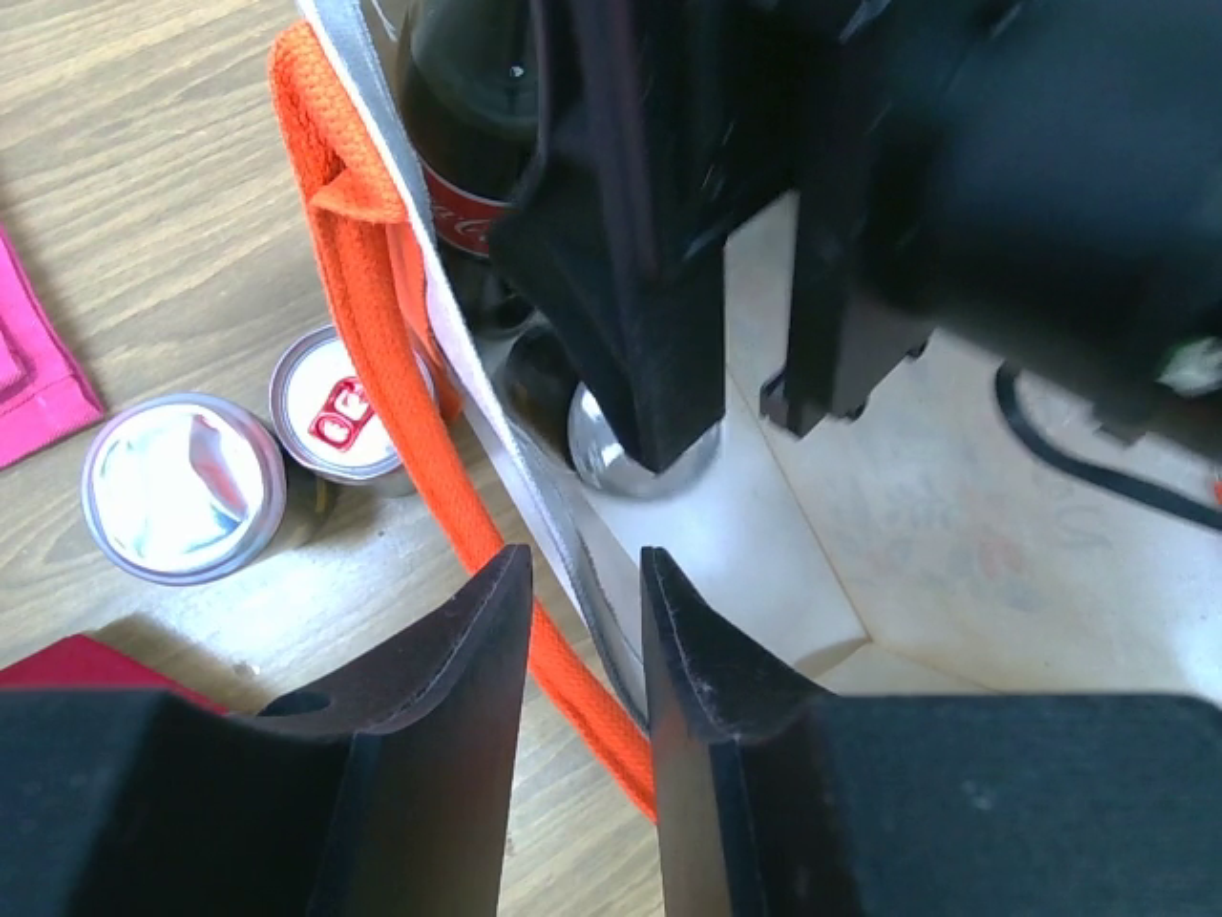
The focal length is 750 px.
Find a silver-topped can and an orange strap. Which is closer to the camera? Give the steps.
Silver-topped can: at (193, 495), depth: about 21.3 cm
Orange strap: at (350, 195), depth: about 13.1 cm
Comparison: 13.1 < 21.3
Closer: orange strap
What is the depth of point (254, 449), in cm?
22.1
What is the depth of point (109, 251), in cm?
35.0
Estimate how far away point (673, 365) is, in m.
0.131
